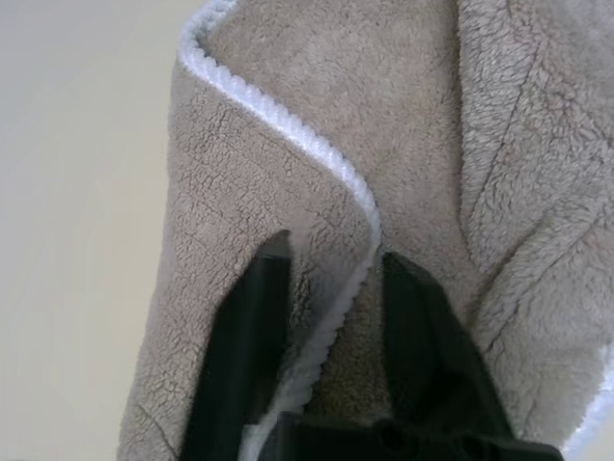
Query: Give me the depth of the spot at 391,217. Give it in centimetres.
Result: It's roughly 14.4 centimetres from the lens.
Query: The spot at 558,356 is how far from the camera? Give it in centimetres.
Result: That's 10.9 centimetres.
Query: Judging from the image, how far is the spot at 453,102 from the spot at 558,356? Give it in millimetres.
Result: It comes to 91 millimetres.
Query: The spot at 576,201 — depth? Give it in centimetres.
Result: That's 11.5 centimetres.
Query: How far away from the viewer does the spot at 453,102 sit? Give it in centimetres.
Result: Roughly 14.9 centimetres.
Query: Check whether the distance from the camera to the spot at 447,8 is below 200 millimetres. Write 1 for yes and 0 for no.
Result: 1
